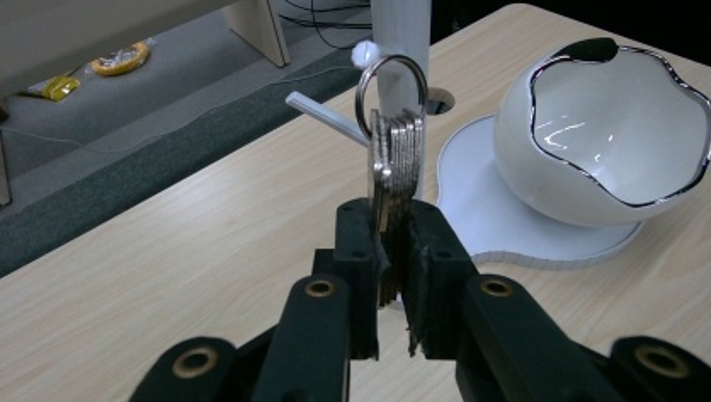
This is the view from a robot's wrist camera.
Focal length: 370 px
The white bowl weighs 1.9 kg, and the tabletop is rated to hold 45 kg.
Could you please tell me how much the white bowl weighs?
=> 1.9 kg
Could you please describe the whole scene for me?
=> A black gripper is holding a bunch of metal keys on a ring above a light wooden table. To the right, a white bowl with a wavy, shiny rim sits on a pale, flat base. Beyond the table there is a grey floor with some cables and a few yellow items.
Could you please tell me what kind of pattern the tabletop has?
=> The tabletop has a light wood-grain pattern.
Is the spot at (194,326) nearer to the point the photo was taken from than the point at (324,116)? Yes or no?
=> no
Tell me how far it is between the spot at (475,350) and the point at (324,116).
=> 12.7cm
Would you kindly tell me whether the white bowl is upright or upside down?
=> The white bowl is upright, with its opening facing up.
